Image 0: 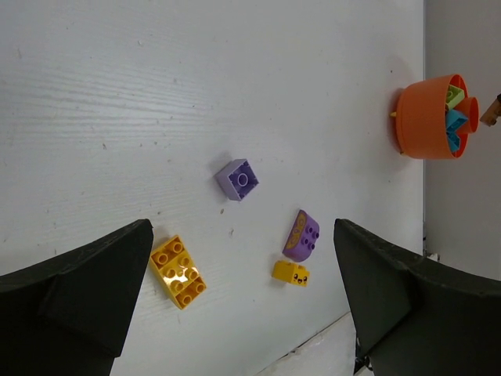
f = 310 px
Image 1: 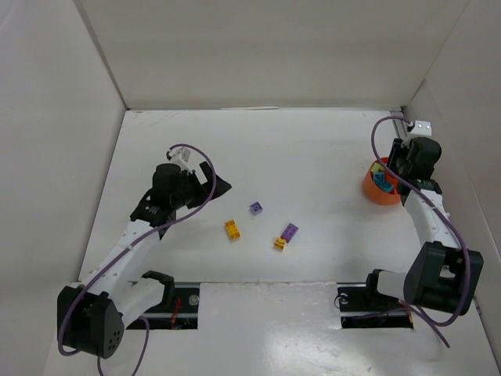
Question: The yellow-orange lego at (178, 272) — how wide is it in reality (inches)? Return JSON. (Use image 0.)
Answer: {"result_in": 1.3}

